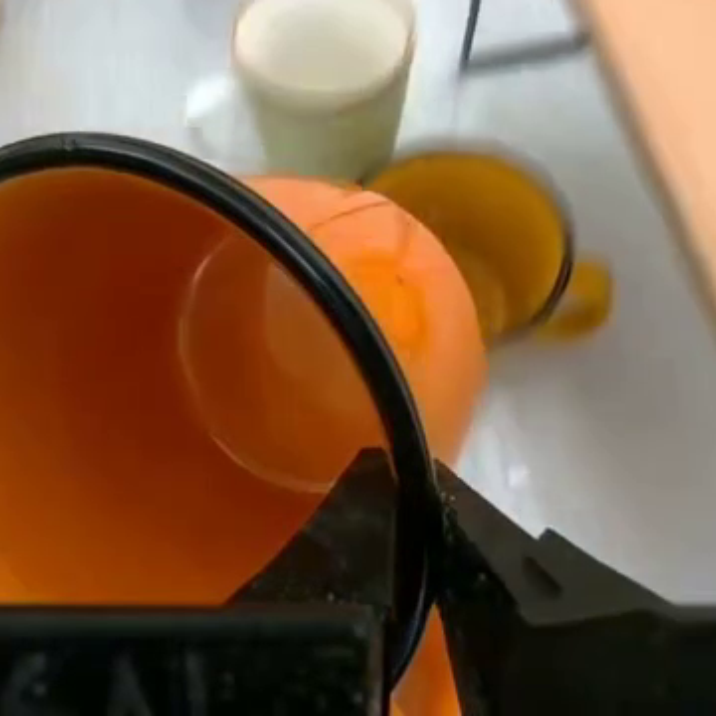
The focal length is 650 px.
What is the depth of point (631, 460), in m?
0.362
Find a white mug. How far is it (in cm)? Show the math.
Location: (323, 50)
Opposite edges: (231, 75), (405, 93)
Size in the image = sqrt((405 - 231)^2 + (93 - 75)^2) = 175 px
Real size: about 8.8 cm
Distance = focal length * real size / size in the image = 650 * 8.8 / 175 = 32.7 cm
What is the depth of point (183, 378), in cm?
16.6
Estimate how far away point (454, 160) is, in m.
0.322
